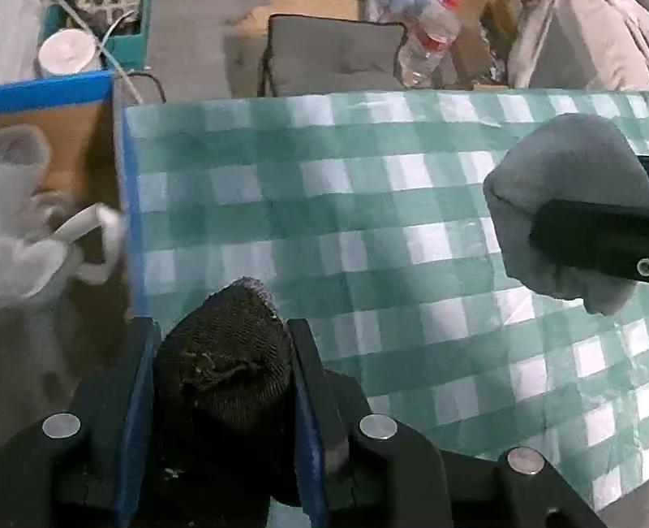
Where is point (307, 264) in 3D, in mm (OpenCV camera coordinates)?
(-12, 0, 352)

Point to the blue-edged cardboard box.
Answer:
(130,176)

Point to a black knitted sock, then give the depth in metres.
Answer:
[219, 371], 0.100 metres

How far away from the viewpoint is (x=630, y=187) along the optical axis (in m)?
0.124

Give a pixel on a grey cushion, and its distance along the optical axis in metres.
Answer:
(333, 54), 0.955 metres

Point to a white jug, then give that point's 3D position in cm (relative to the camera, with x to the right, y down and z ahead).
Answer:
(69, 54), at (-50.0, -41.7, 83.7)

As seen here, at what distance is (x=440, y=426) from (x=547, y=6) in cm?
106.7

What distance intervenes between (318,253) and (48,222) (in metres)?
0.185

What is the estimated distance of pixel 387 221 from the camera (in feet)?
1.232

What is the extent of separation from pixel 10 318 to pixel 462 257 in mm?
317

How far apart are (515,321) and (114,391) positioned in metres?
0.350

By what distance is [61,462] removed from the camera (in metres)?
0.068

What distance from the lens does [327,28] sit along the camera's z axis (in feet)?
3.108

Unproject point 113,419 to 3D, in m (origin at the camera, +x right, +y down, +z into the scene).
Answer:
(-0.036, 0.029, 0.080)

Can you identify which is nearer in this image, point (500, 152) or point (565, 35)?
point (500, 152)

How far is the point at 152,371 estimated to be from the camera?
0.334 ft

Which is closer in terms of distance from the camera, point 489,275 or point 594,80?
point 489,275

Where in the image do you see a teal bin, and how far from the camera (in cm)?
(109,2), 107.0 cm

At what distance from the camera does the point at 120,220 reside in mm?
225

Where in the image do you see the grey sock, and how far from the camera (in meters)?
(573,158), 0.131 meters

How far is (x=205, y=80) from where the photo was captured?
1.169 metres

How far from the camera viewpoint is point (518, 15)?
1127 mm

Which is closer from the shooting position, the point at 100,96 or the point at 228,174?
the point at 100,96
